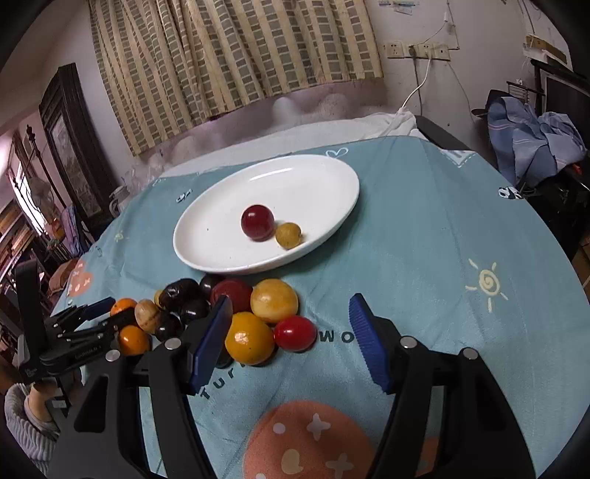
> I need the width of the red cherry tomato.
1.3in
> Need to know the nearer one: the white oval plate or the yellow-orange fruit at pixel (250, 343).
the yellow-orange fruit
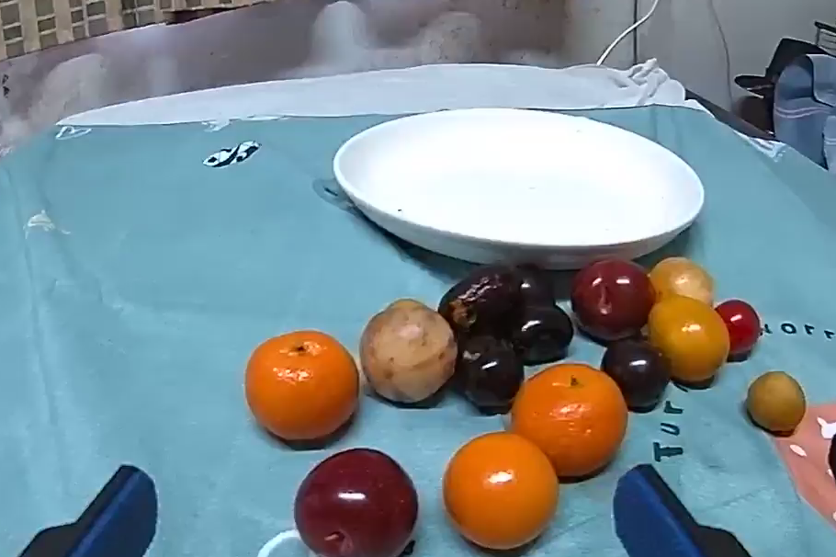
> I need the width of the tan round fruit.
1.6in
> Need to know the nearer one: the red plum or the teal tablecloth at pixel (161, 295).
the red plum
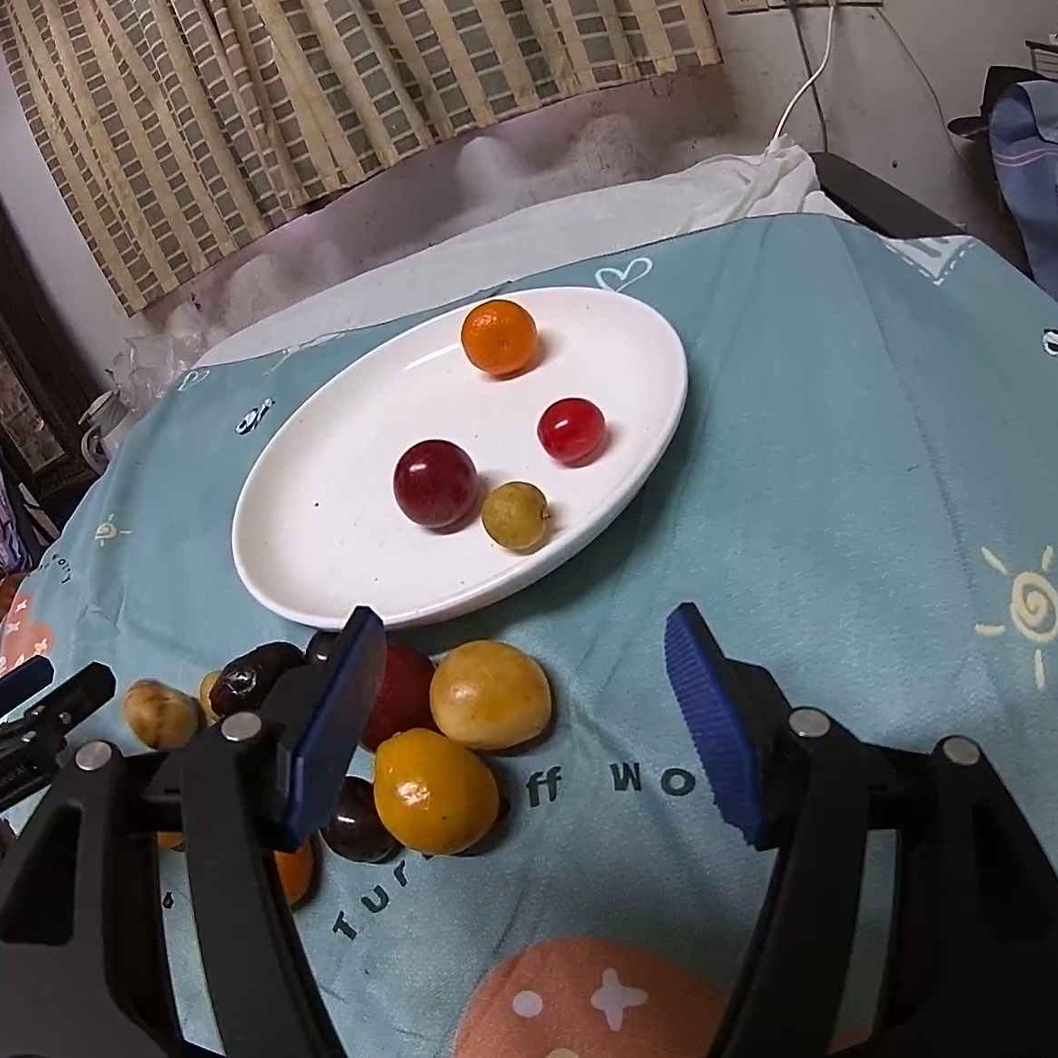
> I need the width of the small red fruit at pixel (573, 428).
1.3in
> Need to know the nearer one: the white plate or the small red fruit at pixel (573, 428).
the small red fruit
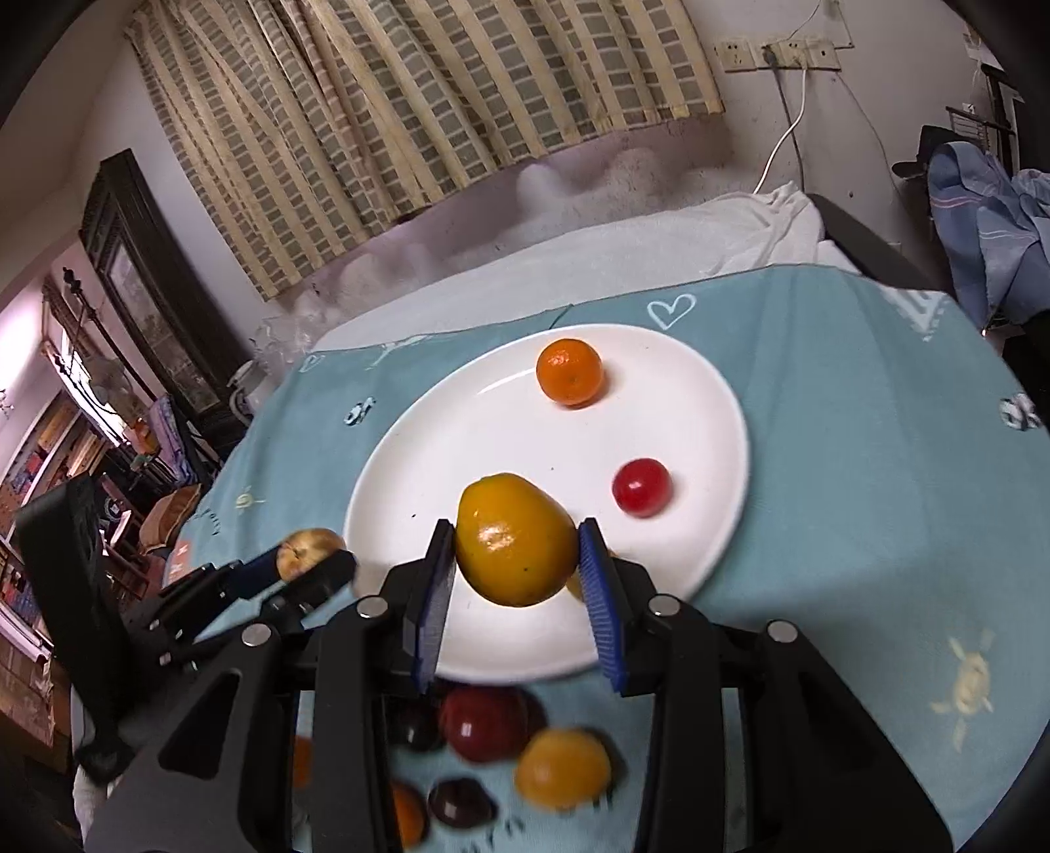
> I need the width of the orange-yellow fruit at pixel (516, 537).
1.4in
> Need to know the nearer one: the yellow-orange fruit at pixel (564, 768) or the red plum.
the yellow-orange fruit
